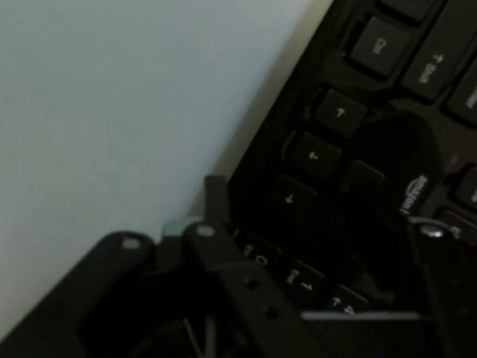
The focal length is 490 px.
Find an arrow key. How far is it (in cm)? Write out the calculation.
Pixel: (291, 195)
Edge pixels: (271, 189), (309, 209)
Apparent span = √((309 - 271)² + (209 - 189)²) = 43 px
Actual span ≈ 1.7 cm
Depth = focal length × actual span / apparent span = 490 × 1.7 / 43 = 19.4 cm
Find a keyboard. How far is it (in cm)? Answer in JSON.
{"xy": [466, 32], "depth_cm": 18.1}
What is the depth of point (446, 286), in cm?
9.5
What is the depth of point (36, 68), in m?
0.215
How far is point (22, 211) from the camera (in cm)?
22.0
